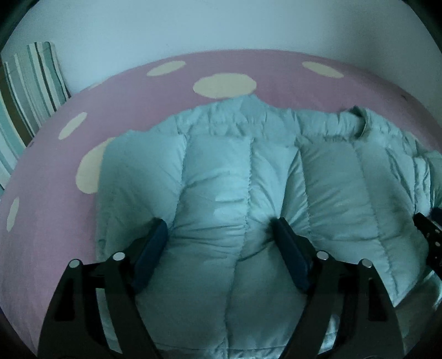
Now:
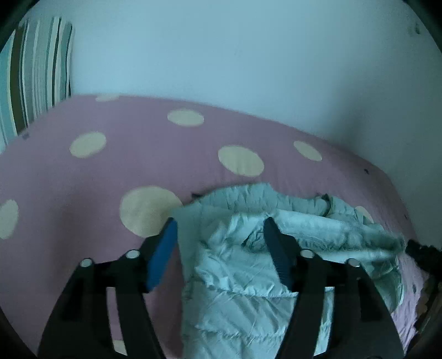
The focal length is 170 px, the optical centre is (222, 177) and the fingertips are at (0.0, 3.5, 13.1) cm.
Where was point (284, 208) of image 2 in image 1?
[283, 124]
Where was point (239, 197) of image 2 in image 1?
[202, 117]
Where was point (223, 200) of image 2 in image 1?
[172, 124]
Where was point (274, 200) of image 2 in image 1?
[261, 113]
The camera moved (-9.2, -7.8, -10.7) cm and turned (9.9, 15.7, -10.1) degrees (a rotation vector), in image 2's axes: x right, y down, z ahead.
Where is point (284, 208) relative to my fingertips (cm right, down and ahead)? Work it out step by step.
In image 1: (283, 124)
Lens distortion: small
Without the rotation = (283, 124) rotated by (-9.9, -15.7, 10.1) degrees = (238, 164)
Parallax in x = 238 - 284 = -46 px
Pixels from centre = 238 - 222 = 16 px
Depth = (focal length * move right - pixels from centre * move ahead) / parallax = (170 * (-9.2) - 16 * (-10.7)) / (-46) = (-1564 - (-171.2)) / (-46) = -1392.8 / (-46) = 30.3 cm
Right of the camera ~ 11.7 cm
Down from the camera ~ 5.8 cm
Offset = (right, down, depth) - fingertips = (11.7, 5.8, 30.3) - (0.0, 3.5, 13.1) = (11.7, 2.3, 17.2) cm
Between the fingers? no
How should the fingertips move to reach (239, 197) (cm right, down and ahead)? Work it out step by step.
In image 1: (202, 117)
Lens distortion: small
Without the rotation = (202, 117) rotated by (-9.9, -15.7, 10.1) degrees = (163, 139)
Parallax in x = 163 - 239 = -76 px
Pixels from centre = 163 - 222 = -59 px
Depth = (focal length * move right - pixels from centre * move ahead) / parallax = (170 * (-9.2) - (-59) * (-10.7)) / (-76) = (-1564 - 631.3) / (-76) = -2195.3 / (-76) = 28.9 cm
Right of the camera = (x - centre x) * depth / focal length = (239 - 222) * 28.9 / 170 = 2.9 cm
Down from the camera = (y - centre y) * depth / focal length = (197 - 177) * 28.9 / 170 = 3.4 cm
Offset = (right, down, depth) - fingertips = (2.9, 3.4, 28.9) - (0.0, 3.5, 13.1) = (2.9, -0.1, 15.8) cm
Between the fingers? no
